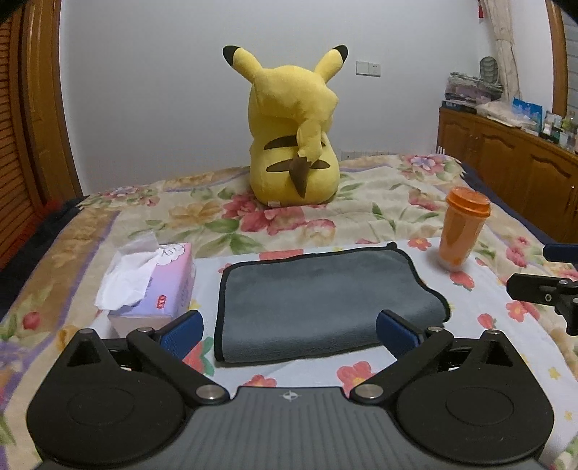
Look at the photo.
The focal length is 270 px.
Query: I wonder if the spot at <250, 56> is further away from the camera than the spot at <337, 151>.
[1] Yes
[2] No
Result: 2
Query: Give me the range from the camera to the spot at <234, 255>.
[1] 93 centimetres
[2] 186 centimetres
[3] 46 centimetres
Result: 3
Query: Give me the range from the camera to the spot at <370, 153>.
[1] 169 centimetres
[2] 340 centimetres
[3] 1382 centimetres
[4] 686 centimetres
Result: 1
